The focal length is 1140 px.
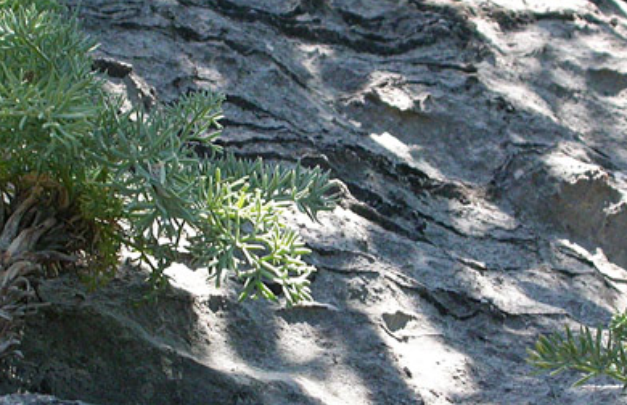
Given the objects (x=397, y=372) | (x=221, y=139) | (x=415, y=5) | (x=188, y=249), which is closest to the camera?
(x=188, y=249)

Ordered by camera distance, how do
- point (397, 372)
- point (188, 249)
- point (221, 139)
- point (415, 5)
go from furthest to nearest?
point (415, 5)
point (221, 139)
point (397, 372)
point (188, 249)

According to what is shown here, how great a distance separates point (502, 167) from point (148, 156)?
1889 millimetres

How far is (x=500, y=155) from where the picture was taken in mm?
3842

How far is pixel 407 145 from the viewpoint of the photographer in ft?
12.5

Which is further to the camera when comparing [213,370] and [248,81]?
[248,81]

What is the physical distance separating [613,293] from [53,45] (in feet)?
6.47

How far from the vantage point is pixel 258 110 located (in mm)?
3648

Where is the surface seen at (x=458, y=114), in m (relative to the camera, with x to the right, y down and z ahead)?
(0.50, -0.30, 3.95)

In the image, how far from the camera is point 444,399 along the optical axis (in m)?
2.82

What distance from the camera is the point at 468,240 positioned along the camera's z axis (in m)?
3.53

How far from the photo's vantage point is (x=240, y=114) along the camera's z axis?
3.60 m

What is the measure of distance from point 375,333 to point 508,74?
1.56m

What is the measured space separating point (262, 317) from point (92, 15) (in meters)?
1.37

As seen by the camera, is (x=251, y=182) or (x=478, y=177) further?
(x=478, y=177)

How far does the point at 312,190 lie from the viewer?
2.45 meters

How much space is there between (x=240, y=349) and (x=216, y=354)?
0.28 feet

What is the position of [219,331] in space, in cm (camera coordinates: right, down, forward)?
(-23, 32, 279)

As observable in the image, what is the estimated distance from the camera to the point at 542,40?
4.39 meters

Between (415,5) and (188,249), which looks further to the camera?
(415,5)

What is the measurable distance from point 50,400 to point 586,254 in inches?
78.6

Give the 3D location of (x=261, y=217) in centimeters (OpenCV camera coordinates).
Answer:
(-10, 3, 228)

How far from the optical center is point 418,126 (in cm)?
391
